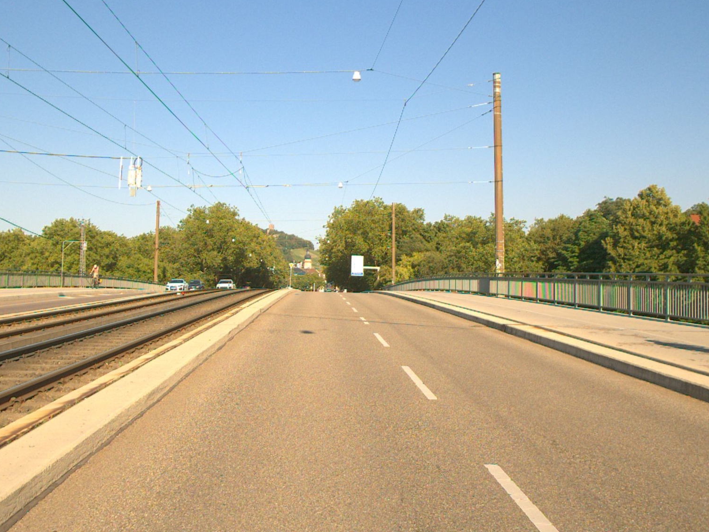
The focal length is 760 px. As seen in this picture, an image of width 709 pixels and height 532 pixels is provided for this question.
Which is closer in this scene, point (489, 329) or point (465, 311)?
point (489, 329)

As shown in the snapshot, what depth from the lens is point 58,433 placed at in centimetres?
602

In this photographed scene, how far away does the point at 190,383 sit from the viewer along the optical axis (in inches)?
386

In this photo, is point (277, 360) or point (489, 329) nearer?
point (277, 360)

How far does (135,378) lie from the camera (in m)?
9.02

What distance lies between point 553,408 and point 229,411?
139 inches

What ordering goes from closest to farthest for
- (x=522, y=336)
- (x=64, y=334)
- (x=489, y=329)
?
1. (x=64, y=334)
2. (x=522, y=336)
3. (x=489, y=329)

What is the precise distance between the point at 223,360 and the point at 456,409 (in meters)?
4.99

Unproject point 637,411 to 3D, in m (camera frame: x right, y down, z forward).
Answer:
(3.03, 1.48, 8.20)

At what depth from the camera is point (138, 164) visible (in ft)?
133

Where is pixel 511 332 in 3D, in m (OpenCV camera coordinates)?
(3.74, 1.51, 18.18)

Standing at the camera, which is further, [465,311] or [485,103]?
[485,103]

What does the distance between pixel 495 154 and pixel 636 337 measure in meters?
27.1

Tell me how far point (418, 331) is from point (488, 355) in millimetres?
4888

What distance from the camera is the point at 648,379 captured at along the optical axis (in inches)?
423

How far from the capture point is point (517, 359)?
12883mm

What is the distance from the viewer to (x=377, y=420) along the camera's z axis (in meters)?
7.53

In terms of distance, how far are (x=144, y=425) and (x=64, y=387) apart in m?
2.35

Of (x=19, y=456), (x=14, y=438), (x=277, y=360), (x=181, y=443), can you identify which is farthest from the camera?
(x=277, y=360)

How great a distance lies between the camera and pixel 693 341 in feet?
45.7

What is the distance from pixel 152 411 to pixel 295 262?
52885 millimetres

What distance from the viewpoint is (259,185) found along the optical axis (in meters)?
40.4

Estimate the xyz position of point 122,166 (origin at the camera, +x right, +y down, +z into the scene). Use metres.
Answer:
(-12.49, -5.10, 40.51)
